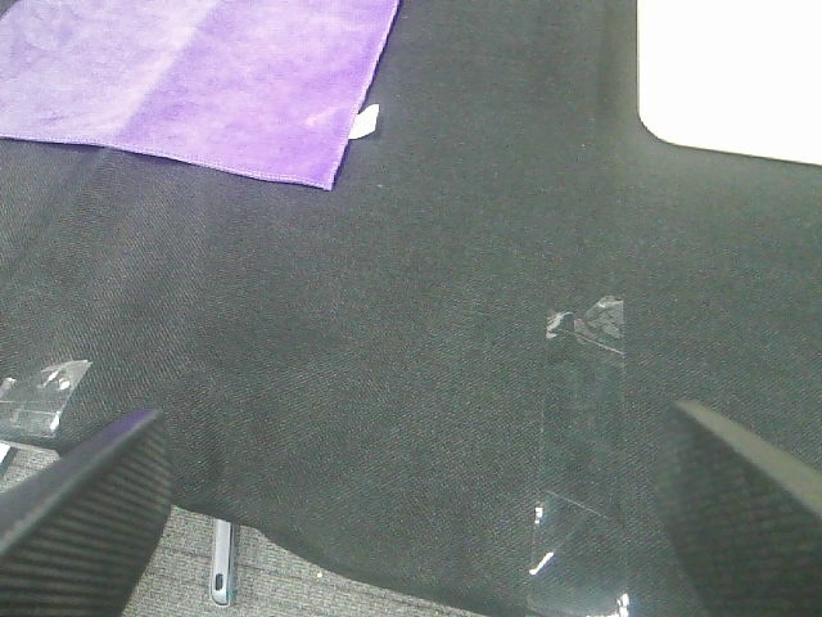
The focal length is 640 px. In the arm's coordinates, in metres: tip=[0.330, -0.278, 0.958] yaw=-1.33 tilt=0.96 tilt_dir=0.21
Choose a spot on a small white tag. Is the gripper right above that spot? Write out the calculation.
Small white tag: pixel (364, 127)
Going straight down, the gripper lands at: (380, 613)
Error right in the picture ≈ -0.017 m
Error up in the picture ≈ 0.312 m
Picture right, in the arm's axes = (cos(yaw), sin(yaw)) = (cos(-1.33), sin(-1.33)) = (0.238, -0.971)
Picture up, in the arm's axes = (-sin(yaw), cos(yaw)) = (0.971, 0.238)
Move = error right × picture right + error up × picture up = -0.017 × (0.238, -0.971) + 0.312 × (0.971, 0.238) = (0.299, 0.091) m
Target = tip + move = (0.330, -0.278) + (0.299, 0.091) = (0.629, -0.187) m
Length of the move = √(0.299² + 0.091²) = 0.313 m
Lined up (within 0.02 m)? 0.313 ≥ 0.02, so no
